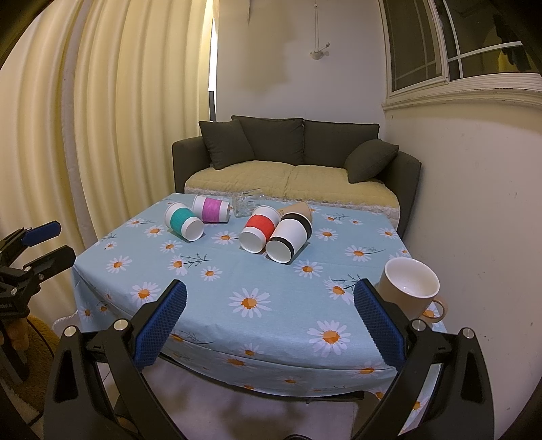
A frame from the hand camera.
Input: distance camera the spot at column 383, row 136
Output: Its depth is about 51.9 in.
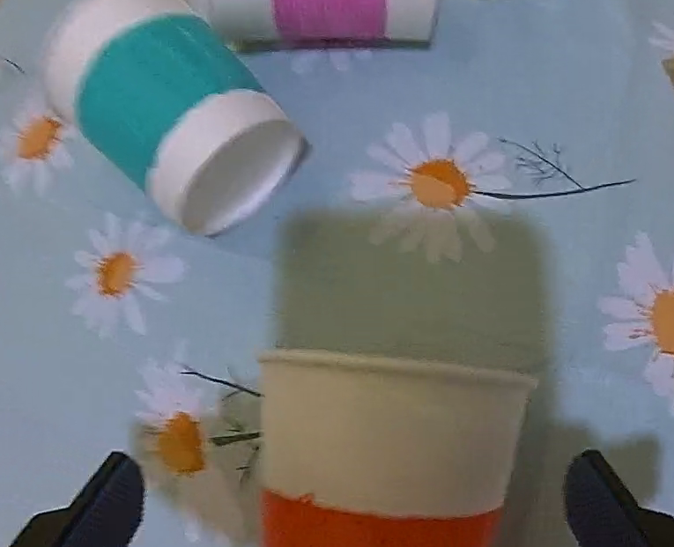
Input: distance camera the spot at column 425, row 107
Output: Its depth is about 8.4 in.
